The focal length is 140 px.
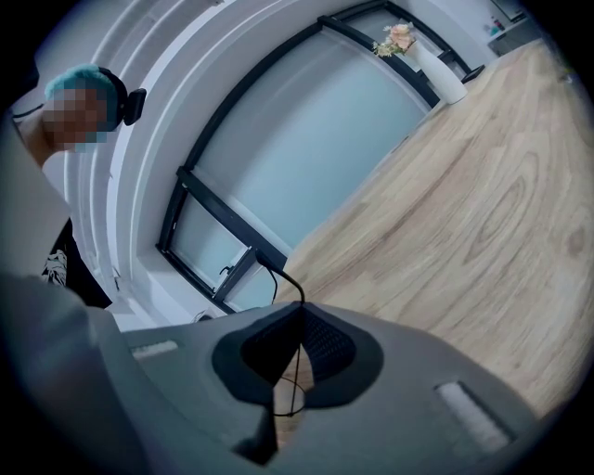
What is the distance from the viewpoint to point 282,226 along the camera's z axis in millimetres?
1070

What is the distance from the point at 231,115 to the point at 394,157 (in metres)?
1.162

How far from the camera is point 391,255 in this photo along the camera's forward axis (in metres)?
0.159

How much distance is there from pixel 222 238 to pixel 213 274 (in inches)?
18.41

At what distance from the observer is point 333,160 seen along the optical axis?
87.9 cm

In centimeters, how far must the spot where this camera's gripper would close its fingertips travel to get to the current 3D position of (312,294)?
15.9

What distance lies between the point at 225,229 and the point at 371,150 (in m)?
1.293

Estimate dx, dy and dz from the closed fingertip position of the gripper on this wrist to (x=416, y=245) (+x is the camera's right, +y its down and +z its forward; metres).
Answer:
(0.142, -0.039, 0.027)

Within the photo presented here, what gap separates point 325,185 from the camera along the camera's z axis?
93.7cm

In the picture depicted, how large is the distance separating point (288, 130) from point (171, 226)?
1401mm

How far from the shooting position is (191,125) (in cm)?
70.8

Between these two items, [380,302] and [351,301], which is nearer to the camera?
[380,302]

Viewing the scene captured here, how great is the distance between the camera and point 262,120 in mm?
837

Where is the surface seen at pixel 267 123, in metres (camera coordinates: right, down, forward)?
(-0.222, -0.788, 0.843)

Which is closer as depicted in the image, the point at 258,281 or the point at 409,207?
the point at 409,207

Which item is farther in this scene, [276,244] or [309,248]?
[276,244]

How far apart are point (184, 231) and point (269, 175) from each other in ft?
3.425

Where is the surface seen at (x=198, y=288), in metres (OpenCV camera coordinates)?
(-1.108, 0.602, 1.295)

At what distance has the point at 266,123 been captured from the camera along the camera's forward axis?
844mm

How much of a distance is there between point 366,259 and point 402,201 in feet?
0.415

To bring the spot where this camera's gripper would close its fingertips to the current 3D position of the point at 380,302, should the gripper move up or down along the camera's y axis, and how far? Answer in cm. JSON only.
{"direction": "down", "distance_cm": 2.0}

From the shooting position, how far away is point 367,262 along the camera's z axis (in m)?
0.191

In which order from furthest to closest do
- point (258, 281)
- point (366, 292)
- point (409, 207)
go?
point (258, 281), point (409, 207), point (366, 292)

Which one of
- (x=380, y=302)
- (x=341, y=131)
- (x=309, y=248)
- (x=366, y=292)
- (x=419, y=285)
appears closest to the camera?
(x=419, y=285)

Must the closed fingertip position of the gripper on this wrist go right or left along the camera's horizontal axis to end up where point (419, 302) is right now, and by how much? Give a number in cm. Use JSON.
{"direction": "right", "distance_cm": 11.0}

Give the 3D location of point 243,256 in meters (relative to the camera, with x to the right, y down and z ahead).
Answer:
(-0.466, 0.194, 1.131)

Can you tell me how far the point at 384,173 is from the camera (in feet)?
1.260
